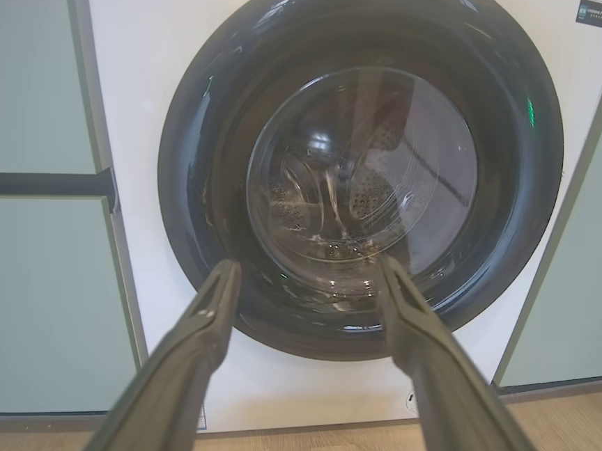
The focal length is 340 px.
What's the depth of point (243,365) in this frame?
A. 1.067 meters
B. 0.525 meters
B
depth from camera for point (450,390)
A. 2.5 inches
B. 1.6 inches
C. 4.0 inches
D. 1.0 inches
A
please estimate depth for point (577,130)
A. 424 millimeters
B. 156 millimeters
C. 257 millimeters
A
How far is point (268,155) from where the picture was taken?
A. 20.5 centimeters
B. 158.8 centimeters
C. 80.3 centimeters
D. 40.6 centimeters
D
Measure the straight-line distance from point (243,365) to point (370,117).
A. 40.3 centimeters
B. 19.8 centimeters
A
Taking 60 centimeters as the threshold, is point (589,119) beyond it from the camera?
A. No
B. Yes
A
